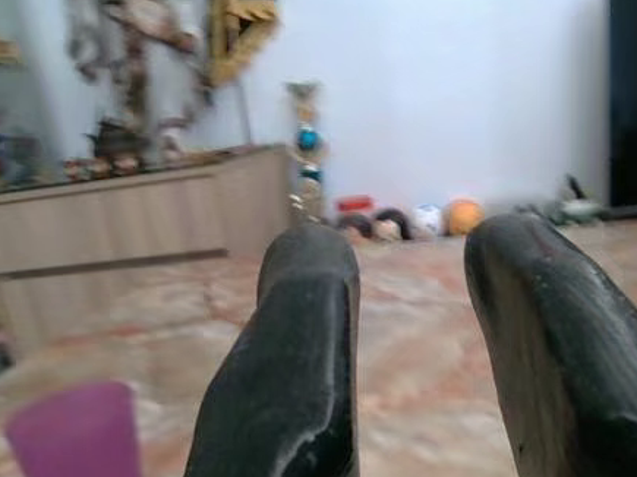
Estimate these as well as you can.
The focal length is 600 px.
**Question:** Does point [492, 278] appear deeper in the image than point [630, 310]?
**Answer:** Yes.

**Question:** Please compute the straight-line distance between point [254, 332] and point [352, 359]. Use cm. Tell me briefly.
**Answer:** approx 1.2 centimeters

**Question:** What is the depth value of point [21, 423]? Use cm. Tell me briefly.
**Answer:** 36.0 centimeters from the camera.

